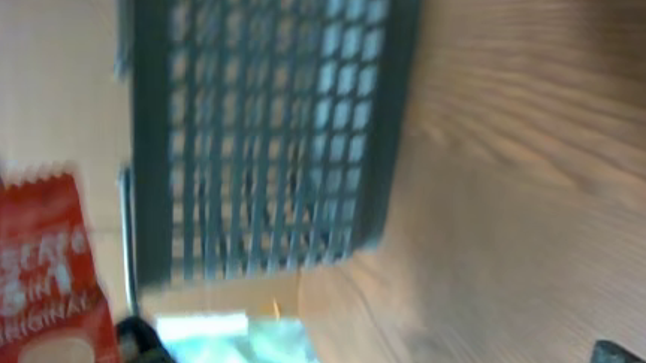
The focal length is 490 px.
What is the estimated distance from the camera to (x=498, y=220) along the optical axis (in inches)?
14.32

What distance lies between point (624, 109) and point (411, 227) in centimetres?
28.1

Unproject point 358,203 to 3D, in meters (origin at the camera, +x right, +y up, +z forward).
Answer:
(0.042, -0.026, 0.553)

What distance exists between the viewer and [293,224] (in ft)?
1.757

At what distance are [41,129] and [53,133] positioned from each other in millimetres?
18

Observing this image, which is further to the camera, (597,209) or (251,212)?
(251,212)

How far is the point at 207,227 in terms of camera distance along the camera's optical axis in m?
0.503

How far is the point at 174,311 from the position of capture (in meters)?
0.978

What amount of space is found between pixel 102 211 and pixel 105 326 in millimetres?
831

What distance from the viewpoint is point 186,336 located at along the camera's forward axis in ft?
3.274

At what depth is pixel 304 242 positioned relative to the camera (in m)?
0.549

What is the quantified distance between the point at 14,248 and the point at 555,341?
0.301 m

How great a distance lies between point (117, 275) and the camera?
3.051 ft

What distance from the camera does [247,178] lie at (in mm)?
500

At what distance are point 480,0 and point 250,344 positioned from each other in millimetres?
861

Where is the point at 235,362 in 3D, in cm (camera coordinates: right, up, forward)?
(-18.5, -39.0, 104.2)

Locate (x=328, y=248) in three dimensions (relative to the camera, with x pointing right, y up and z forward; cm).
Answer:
(0.8, -7.9, 56.3)

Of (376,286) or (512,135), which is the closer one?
(512,135)

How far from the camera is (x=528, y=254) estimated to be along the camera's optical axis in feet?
1.074

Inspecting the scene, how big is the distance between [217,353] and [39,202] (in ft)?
3.224

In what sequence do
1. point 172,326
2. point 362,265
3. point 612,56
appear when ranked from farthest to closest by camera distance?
1. point 172,326
2. point 362,265
3. point 612,56

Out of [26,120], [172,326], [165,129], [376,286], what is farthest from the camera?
[172,326]

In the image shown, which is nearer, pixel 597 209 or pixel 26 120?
pixel 597 209
